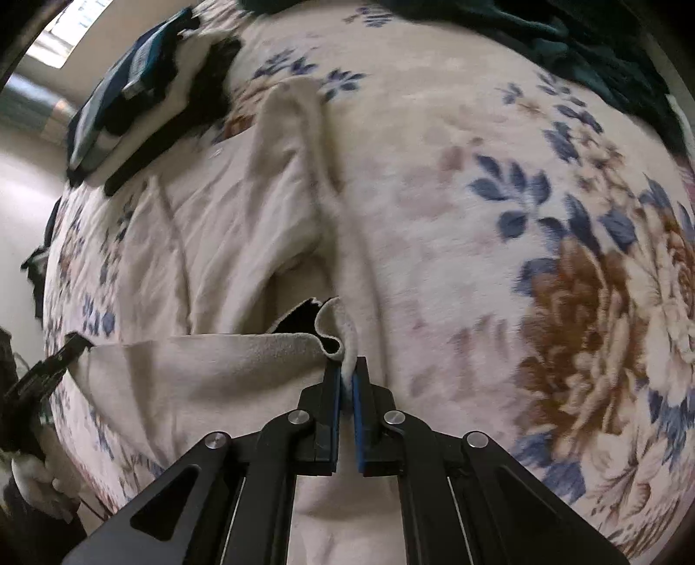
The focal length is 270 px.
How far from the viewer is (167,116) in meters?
0.252

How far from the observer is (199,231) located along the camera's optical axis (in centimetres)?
23.7

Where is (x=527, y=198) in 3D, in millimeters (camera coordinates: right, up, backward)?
(140, 74, -148)

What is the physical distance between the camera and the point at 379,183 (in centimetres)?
18.6

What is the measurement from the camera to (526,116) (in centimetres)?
12.8

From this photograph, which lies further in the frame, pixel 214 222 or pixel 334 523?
pixel 214 222

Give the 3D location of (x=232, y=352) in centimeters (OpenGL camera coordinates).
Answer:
(-5.3, -2.7, -13.1)

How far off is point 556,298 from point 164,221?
0.365 meters

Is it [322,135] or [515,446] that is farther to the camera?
[322,135]

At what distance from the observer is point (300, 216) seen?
16.0 centimetres

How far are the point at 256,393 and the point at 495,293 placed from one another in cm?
16.1

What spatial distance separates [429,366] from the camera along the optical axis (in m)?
0.163

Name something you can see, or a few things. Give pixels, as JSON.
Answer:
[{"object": "beige garment", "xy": [243, 226]}]

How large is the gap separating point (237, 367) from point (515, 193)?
216mm

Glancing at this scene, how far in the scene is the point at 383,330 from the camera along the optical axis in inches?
6.84

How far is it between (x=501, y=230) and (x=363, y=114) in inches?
6.03

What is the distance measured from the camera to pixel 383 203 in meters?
0.184
